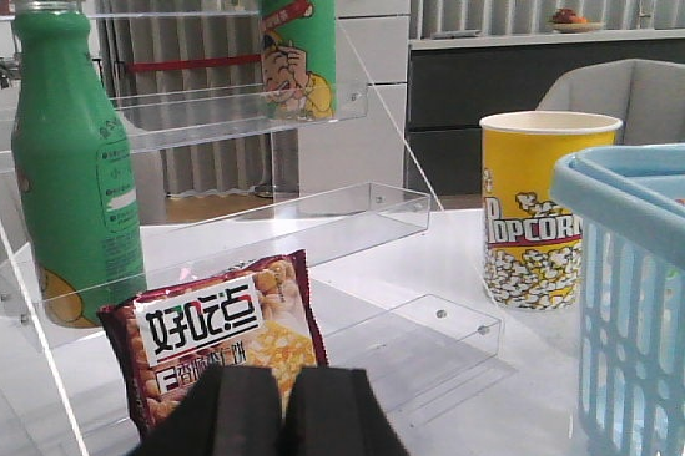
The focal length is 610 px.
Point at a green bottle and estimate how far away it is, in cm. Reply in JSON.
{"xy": [70, 148], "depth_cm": 33.7}
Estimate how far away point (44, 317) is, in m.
0.36
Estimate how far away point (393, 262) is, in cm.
73.9
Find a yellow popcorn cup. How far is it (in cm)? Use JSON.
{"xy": [533, 252], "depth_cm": 56.9}
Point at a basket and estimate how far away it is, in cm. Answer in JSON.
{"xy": [625, 190], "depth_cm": 29.9}
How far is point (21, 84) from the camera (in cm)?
34.4
